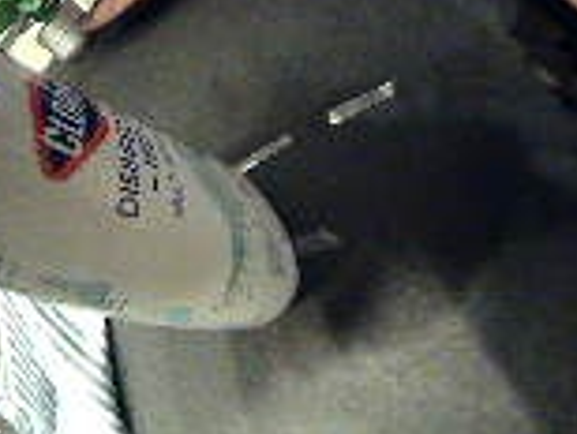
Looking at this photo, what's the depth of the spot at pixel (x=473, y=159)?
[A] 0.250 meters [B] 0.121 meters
B
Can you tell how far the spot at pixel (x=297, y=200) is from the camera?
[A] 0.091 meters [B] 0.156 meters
B
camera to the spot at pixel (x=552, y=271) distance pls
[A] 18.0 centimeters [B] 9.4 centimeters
B
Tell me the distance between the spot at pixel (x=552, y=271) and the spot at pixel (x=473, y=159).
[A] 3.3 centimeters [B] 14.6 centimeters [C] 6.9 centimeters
C
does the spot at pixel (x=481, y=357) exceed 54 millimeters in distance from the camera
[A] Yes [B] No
A
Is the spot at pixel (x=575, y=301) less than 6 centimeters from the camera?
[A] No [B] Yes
A
